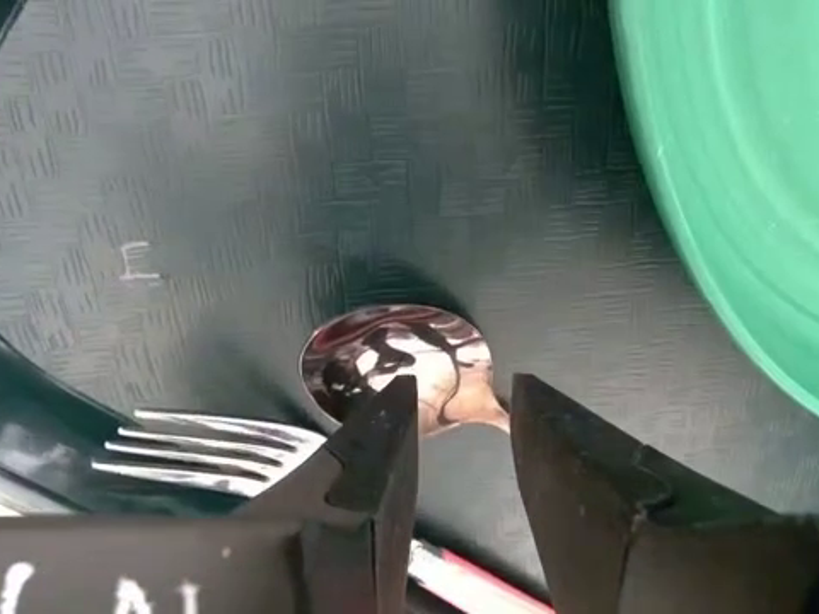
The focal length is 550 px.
**Question:** For the next grasp on the small pink-handled fork located at <215, 452>, shift left or shift right?
**Answer:** left

**Question:** For the next grasp on the large round green plate located at <795, 205>, shift left or shift right?
**Answer:** right

**Question:** how far is the small pink-handled fork located at <215, 452> in front of gripper along the direction its pointing
[meters] Number only.
**Answer:** 0.029

**Question:** How far ahead of the fingertips is the large round green plate located at <795, 205>, measured along the gripper's pointing direction? [meters] Number only.
**Answer:** 0.044

**Question:** Tell me whether the large round green plate located at <795, 205> is above or below the gripper axis in the wrist view, and how far. [meters] Number only. Positive means down.
**Answer:** -0.033

